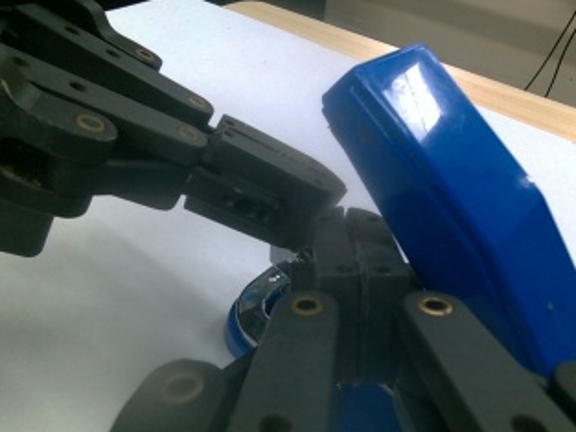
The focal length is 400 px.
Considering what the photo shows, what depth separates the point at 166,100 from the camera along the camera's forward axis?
0.350 ft

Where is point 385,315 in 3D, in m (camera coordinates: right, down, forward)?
(0.017, 0.017, 0.067)

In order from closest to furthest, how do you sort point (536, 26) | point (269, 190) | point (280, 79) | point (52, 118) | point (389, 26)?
point (52, 118) → point (269, 190) → point (280, 79) → point (536, 26) → point (389, 26)

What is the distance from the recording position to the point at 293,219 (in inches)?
4.36

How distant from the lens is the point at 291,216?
11.0cm

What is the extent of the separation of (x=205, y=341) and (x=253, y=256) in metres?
0.041

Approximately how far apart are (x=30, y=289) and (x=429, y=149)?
157 mm

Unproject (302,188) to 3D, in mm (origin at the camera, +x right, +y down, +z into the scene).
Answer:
(4, -7, 106)

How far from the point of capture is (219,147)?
3.91 inches

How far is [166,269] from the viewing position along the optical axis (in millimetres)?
163

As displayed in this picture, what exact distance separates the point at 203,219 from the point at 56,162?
108mm

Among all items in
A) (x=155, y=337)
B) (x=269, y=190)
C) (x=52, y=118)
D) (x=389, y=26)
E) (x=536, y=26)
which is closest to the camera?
(x=52, y=118)

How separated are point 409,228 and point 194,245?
0.390 feet

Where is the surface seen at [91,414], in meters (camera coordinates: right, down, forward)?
(-0.059, 0.060, 0.123)

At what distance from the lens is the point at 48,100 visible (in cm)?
7.5

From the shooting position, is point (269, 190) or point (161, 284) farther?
point (161, 284)

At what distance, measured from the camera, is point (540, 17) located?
105.9 centimetres

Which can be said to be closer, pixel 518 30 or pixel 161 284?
pixel 161 284

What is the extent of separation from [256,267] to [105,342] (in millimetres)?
60

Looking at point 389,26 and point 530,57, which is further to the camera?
point 389,26

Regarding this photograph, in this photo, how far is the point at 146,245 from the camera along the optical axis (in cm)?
17.3

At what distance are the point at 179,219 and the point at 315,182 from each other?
95mm

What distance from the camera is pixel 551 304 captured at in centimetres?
6.8
